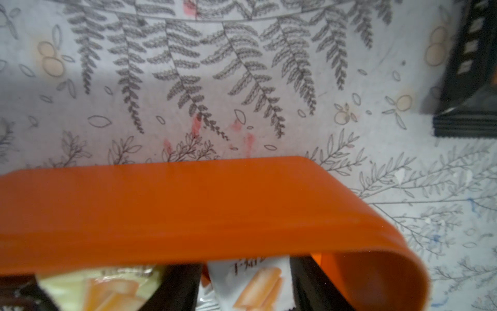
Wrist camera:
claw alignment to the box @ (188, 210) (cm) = left by 1.8, up by 5.1
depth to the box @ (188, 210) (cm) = 5.2
